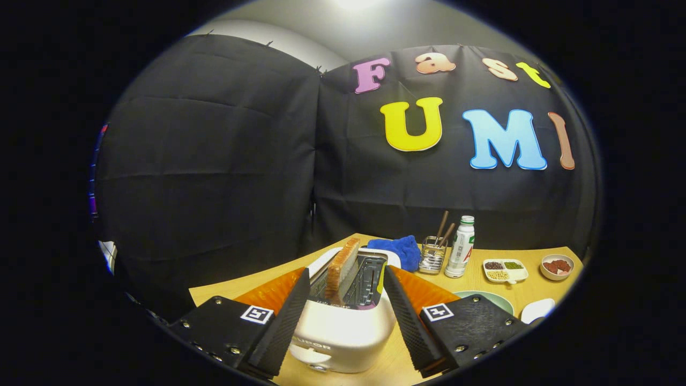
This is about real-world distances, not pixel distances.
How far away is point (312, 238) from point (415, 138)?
907mm

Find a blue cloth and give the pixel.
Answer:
[400,249]

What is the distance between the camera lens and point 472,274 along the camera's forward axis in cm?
39.0

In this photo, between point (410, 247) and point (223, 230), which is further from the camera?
point (223, 230)

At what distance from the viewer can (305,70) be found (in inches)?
33.72

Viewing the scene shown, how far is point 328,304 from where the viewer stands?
0.457ft

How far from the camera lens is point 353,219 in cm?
91.9

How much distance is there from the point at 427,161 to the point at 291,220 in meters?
0.788

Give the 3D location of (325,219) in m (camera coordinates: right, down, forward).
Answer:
(-0.139, 0.135, 1.050)

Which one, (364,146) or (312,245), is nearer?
(364,146)

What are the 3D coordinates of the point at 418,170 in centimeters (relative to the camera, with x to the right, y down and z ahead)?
(30.4, -14.4, 70.4)

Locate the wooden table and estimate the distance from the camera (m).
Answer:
(471, 282), 0.349 m

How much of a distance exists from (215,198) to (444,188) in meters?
0.959

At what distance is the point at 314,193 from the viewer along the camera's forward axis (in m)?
1.081

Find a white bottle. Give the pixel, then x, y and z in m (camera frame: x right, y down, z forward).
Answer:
(462, 248), at (0.300, 0.146, 0.375)

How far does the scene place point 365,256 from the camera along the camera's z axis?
25.6 centimetres

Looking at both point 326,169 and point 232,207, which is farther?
point 326,169

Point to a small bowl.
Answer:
[556, 266]

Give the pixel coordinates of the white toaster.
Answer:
(343, 327)

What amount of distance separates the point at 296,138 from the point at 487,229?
108.7 cm

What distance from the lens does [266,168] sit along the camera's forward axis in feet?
2.617

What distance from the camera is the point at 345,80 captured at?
2.963ft
